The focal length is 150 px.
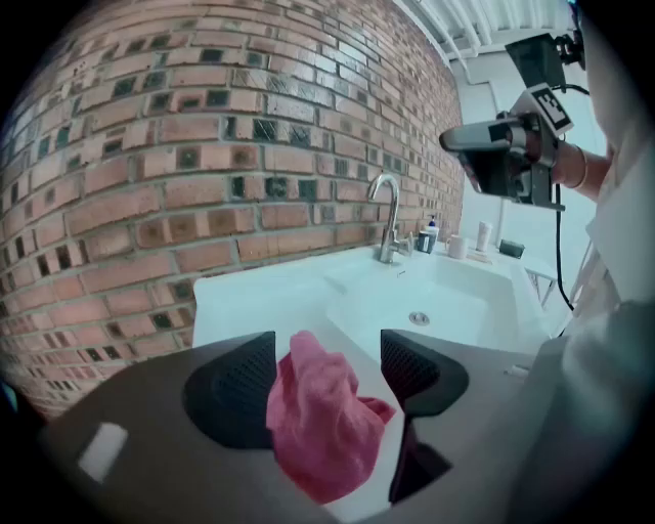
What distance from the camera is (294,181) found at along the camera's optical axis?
312 mm

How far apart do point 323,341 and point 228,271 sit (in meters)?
0.234

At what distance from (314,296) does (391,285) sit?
23.2 centimetres

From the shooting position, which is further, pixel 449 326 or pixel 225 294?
pixel 449 326

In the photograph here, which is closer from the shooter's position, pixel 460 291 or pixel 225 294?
pixel 225 294

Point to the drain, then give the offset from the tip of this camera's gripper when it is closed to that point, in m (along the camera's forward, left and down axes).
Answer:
[418, 318], offset (0.301, -0.260, 0.128)

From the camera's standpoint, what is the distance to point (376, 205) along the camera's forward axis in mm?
478

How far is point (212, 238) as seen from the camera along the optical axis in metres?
0.252

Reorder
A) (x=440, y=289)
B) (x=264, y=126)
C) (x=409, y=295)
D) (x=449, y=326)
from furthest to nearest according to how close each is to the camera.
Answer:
(x=440, y=289) → (x=409, y=295) → (x=449, y=326) → (x=264, y=126)

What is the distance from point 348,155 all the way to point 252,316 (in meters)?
0.439

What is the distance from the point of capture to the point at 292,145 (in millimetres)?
283

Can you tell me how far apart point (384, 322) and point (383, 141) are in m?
0.561

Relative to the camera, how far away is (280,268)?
0.341m

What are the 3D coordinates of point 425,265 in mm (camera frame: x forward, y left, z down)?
(545, -375, 27)

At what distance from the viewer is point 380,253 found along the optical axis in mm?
484

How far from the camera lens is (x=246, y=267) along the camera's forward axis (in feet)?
1.007

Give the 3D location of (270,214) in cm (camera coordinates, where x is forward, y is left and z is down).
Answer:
(30.6, 12.2, -9.3)

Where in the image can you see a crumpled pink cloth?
[321, 420]

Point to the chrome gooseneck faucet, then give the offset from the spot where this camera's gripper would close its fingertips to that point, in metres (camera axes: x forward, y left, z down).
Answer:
(388, 244), offset (0.346, -0.174, -0.099)

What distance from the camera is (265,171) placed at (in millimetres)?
272

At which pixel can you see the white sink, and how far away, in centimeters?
(256, 297), 30.0 centimeters
